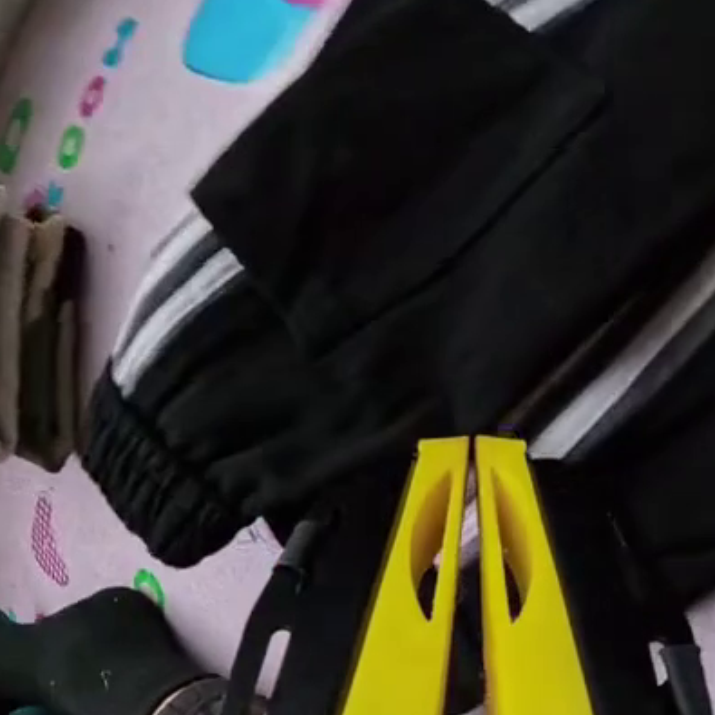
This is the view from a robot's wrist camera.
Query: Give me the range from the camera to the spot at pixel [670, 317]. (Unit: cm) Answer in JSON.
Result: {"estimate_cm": 17.8}
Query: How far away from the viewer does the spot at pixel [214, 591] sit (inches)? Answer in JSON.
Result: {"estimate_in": 12.6}
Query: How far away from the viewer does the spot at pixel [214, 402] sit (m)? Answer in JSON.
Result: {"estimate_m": 0.227}
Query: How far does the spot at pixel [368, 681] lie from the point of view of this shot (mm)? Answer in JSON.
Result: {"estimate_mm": 64}
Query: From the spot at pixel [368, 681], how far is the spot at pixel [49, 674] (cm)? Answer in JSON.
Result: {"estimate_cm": 36.5}
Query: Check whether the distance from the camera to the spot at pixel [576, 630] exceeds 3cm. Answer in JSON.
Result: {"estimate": true}
